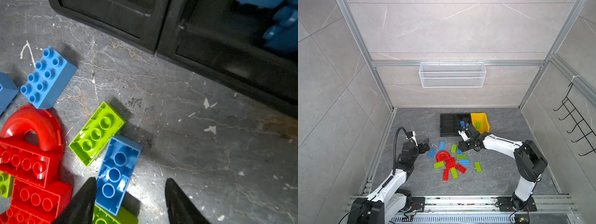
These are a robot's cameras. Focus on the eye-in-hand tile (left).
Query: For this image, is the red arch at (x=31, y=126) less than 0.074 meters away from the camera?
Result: no
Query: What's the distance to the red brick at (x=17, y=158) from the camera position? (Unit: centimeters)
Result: Looks like 13.0 centimeters.
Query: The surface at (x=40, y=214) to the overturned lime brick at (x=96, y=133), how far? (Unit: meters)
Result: Around 0.104 meters, point to point.
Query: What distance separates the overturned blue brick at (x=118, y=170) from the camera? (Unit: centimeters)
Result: Roughly 11.8 centimeters.
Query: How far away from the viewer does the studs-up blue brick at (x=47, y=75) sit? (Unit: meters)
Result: Maybe 0.128 meters.
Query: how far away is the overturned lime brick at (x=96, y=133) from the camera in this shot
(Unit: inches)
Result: Somewhere near 5.3 inches.
